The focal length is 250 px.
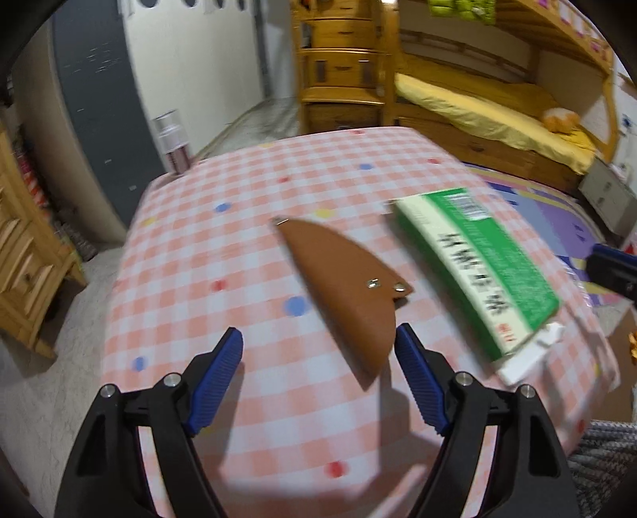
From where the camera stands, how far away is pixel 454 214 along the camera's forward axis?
0.16 meters

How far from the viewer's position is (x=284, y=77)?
1.94 meters

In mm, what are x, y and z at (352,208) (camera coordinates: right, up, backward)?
(31, 55, -213)

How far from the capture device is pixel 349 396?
0.386 ft

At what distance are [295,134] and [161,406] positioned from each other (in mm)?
1580

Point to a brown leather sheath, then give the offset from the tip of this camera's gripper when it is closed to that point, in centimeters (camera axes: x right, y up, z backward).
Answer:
(346, 295), offset (1.7, 2.0, -0.8)

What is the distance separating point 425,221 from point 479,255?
0.149 feet

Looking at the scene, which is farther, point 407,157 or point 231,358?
point 407,157

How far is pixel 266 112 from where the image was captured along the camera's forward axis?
1765 millimetres

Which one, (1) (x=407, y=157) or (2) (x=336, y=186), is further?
(1) (x=407, y=157)

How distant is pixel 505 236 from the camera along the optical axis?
0.15 meters

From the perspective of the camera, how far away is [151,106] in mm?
727

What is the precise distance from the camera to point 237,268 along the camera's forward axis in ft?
0.58

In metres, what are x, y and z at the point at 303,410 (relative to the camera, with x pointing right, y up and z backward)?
(-0.008, -0.074, -0.114)

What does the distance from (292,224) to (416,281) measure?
0.345ft

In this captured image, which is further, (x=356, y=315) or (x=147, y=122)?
(x=147, y=122)

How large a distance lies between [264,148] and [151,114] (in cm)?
96.0

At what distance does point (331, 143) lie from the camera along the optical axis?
0.31m
